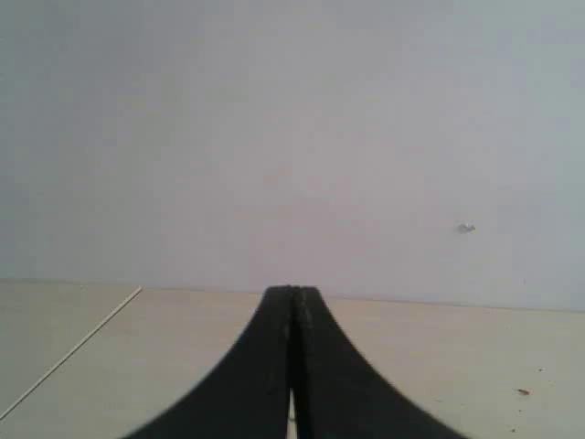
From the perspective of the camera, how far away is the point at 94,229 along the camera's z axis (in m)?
0.70

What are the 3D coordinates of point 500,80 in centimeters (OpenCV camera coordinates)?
(26.2, -14.8, 56.8)

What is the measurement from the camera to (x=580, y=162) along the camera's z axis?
23.41 inches

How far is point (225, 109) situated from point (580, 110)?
1.497 ft

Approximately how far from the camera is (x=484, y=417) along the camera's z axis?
0.44 meters

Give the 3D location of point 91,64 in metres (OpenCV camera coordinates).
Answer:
(-0.269, -0.182, 0.614)

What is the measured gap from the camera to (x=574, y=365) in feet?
1.71

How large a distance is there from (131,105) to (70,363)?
1.114ft

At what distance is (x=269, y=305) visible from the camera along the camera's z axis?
10.2 cm

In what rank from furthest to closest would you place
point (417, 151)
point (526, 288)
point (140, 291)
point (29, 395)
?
point (140, 291) > point (526, 288) > point (417, 151) > point (29, 395)

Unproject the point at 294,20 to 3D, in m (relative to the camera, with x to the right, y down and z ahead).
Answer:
(0.005, -0.223, 0.566)

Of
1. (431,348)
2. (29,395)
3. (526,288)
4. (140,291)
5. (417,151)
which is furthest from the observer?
(140,291)

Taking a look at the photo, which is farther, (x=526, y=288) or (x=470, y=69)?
(x=526, y=288)

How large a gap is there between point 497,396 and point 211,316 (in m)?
0.37

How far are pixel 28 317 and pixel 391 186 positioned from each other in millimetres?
552

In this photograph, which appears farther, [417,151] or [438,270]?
[438,270]

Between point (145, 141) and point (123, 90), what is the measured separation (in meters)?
0.07

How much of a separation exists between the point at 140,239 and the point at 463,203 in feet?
1.58

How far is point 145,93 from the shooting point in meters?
0.62

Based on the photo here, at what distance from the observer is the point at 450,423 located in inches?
17.07

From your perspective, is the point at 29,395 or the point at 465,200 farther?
the point at 465,200

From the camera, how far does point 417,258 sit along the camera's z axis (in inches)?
26.07

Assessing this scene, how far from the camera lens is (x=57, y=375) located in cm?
52.3
